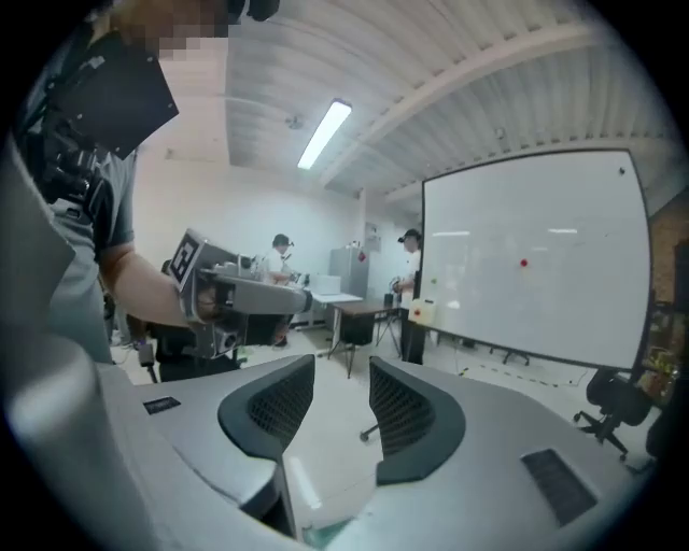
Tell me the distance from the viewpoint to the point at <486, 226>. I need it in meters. Looking through the camera, the point at <486, 226> is about 0.77 metres away.
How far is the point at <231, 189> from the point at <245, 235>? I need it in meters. The straight-line distance between the point at <231, 189> and the point at <245, 235> is 1.06 metres.
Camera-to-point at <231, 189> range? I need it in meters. The point at <231, 189> is at a depth of 2.94 metres.
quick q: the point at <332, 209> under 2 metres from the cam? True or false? False
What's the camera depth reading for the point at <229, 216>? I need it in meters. The estimated depth of the point at <229, 216> from the camera is 2.96 metres.
